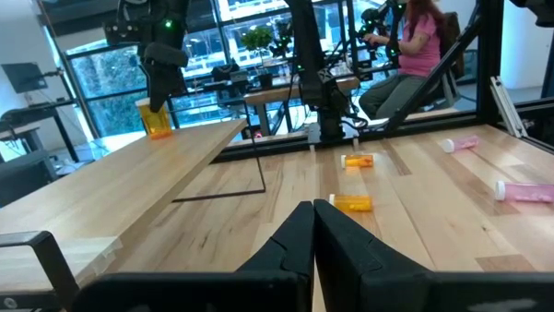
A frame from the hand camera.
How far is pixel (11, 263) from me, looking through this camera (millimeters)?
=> 197 millimeters
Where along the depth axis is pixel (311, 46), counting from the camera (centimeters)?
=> 66.9 centimeters
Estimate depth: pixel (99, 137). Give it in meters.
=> 4.546 meters
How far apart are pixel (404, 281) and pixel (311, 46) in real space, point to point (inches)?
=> 26.9 inches
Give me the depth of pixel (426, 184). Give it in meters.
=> 0.490 meters
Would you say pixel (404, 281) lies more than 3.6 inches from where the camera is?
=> no
